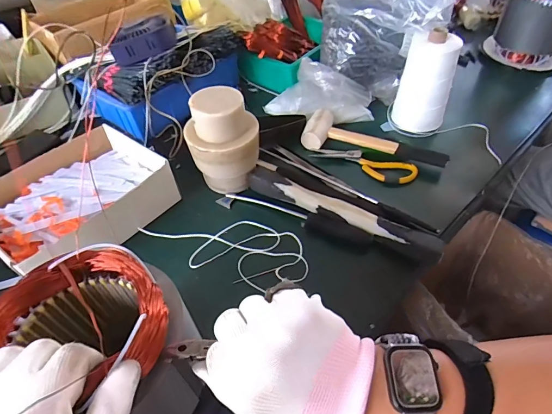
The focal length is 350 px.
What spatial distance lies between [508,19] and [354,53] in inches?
18.99

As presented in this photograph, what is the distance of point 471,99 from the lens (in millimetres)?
928

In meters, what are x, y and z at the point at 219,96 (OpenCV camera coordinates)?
(-0.078, -0.154, 0.519)

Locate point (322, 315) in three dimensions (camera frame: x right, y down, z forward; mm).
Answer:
(31, 73, 230)

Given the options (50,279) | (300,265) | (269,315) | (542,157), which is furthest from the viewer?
(542,157)

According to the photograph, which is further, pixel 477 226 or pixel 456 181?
pixel 477 226

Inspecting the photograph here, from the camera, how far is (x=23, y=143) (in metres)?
0.690

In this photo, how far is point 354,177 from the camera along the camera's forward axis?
63.5cm

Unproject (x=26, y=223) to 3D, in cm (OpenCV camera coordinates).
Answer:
(-34.3, 2.4, 51.2)

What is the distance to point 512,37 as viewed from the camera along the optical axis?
899 mm

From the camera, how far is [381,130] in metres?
0.709

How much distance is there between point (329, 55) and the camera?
2.425 ft

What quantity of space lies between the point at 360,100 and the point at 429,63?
0.490 ft

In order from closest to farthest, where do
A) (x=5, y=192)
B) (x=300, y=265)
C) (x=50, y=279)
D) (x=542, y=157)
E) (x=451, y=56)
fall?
(x=50, y=279) → (x=300, y=265) → (x=5, y=192) → (x=451, y=56) → (x=542, y=157)

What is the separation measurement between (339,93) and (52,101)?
1.857 feet

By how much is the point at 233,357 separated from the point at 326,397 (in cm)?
6.4

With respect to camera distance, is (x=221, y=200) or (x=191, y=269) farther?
(x=221, y=200)

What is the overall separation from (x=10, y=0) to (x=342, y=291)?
1.180 meters

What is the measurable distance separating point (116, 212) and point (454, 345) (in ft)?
1.514

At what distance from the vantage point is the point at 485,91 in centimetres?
91.0

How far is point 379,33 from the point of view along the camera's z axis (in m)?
0.701

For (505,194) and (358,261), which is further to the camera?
(505,194)

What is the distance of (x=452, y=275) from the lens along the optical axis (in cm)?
110.3
